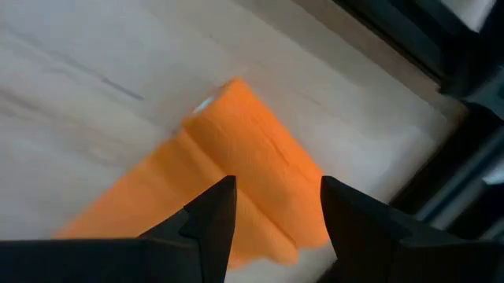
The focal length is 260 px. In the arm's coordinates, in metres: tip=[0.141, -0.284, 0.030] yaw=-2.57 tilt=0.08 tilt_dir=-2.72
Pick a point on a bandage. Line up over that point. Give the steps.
Bandage: at (252, 170)
Spot straight below the gripper: (272, 163)
Gap right in the picture ~ -0.011 m
Gap up in the picture ~ -0.004 m
Picture right, in the arm's axes = (cos(yaw), sin(yaw)) = (cos(-2.57), sin(-2.57)) = (-0.841, -0.541)
Picture up, in the arm's axes = (-sin(yaw), cos(yaw)) = (0.541, -0.841)
Move = gap right * picture right + gap up * picture up = -0.011 * (-0.841, -0.541) + (-0.004) * (0.541, -0.841) = (0.007, 0.009) m
Goal = tip + move = (0.141, -0.284) + (0.007, 0.009) = (0.148, -0.275) m
Length of the move = sqrt(0.007**2 + 0.009**2) = 0.011 m
Already lined up (within 0.02 m)? 0.011 < 0.02, so yes
